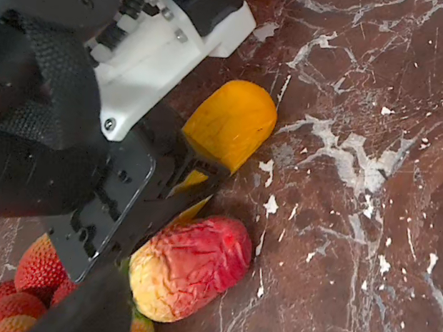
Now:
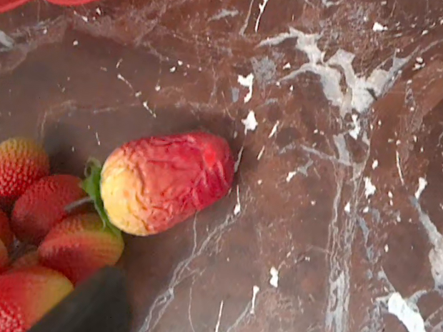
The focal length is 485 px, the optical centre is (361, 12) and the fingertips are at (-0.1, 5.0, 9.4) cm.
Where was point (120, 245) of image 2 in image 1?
out of view
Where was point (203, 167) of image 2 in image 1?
[223, 249]
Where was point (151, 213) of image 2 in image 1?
[177, 297]
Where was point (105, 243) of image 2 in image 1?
[136, 331]
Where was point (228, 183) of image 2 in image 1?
[247, 264]
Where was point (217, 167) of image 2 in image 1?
[236, 248]
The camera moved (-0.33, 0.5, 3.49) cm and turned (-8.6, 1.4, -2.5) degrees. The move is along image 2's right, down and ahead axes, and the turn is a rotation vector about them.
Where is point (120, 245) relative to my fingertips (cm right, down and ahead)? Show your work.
Same point in image 1: out of view, so can't triangulate
Estimated depth ≈ 26.9 cm
Right of the camera ≈ -13.4 cm
Down from the camera ≈ 12.1 cm
Offset = (right, down, depth) - fingertips = (-13.4, 12.1, 26.9) - (-0.1, 5.0, 9.4) = (-13.3, 7.1, 17.5) cm
If I closed now, would that point be between the fingertips? no
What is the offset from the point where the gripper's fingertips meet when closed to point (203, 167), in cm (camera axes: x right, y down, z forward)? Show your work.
Same point in image 1: (223, 249)
Lens distortion: small
With the camera's turn undone = (223, 249) rotated by (8.6, -1.4, 2.5) degrees = (210, 160)
Shift in x = 210 - 203 = 7 px, too small to triangulate
Estimated depth ≈ 26.5 cm
Right of the camera ≈ -8.6 cm
Down from the camera ≈ 7.9 cm
Offset = (right, down, depth) - fingertips = (-8.6, 7.9, 26.5) - (-0.1, 5.0, 9.4) = (-8.5, 2.9, 17.1) cm
If I closed now, would that point be between the fingertips? no
